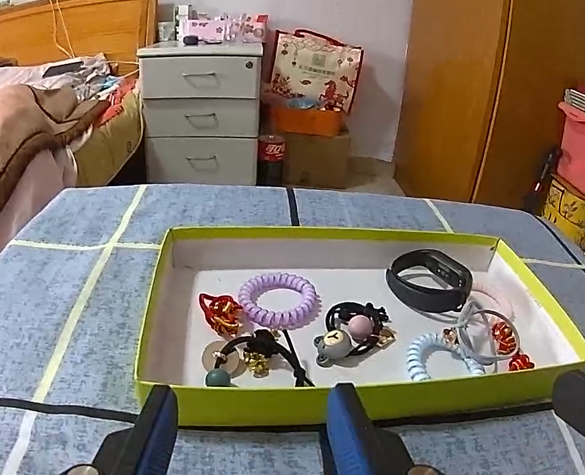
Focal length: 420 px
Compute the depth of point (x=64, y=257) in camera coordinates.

12.2 in

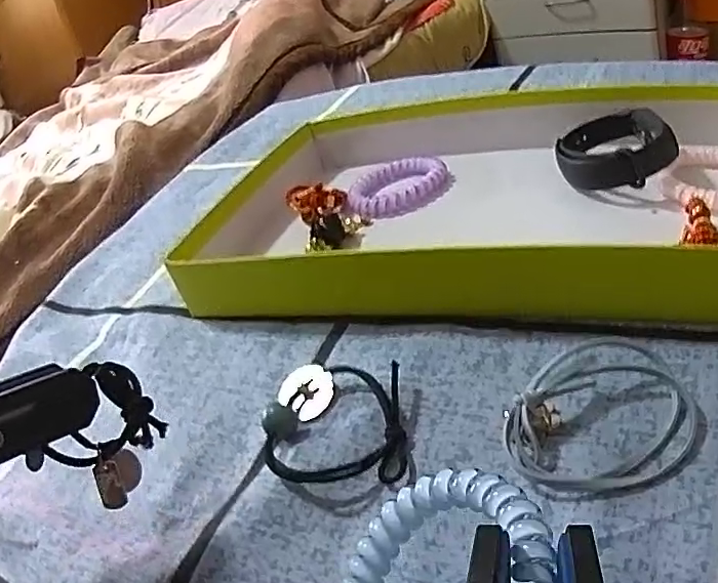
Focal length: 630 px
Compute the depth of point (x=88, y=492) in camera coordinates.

9.3 in

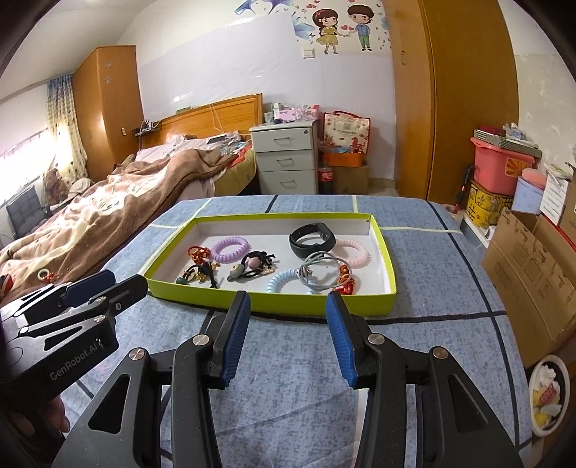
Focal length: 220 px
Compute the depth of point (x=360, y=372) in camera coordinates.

2.5 in

